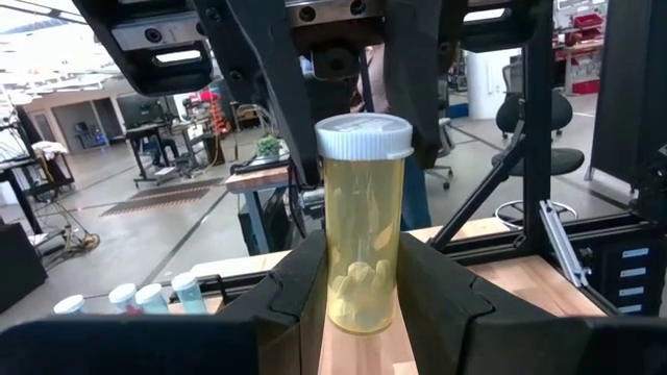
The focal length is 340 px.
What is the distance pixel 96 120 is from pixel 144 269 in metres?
3.730

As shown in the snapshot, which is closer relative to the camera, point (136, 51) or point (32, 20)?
point (136, 51)

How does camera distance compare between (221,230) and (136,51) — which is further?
(221,230)

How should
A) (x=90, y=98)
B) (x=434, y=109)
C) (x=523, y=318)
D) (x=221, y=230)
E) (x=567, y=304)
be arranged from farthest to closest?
(x=90, y=98) > (x=221, y=230) > (x=567, y=304) > (x=434, y=109) > (x=523, y=318)

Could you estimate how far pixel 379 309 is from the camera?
0.100m

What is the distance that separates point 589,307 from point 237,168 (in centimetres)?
163.6

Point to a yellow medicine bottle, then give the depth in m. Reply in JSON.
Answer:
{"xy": [359, 250], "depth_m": 0.095}

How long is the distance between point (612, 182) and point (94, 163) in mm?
6644

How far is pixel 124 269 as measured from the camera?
109.40 inches

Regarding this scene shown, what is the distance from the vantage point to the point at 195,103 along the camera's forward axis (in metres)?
5.297

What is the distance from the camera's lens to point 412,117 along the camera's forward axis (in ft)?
0.377

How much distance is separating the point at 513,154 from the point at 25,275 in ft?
11.446

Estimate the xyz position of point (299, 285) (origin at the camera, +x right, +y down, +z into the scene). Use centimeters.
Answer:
(-0.7, 2.0, 6.9)

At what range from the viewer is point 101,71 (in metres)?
4.939

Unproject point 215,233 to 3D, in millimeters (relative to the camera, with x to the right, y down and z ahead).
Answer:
(-1127, 407, 3156)

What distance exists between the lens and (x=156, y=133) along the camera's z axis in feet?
16.916

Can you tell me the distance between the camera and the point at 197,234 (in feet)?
10.517

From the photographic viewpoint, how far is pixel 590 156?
2.970m
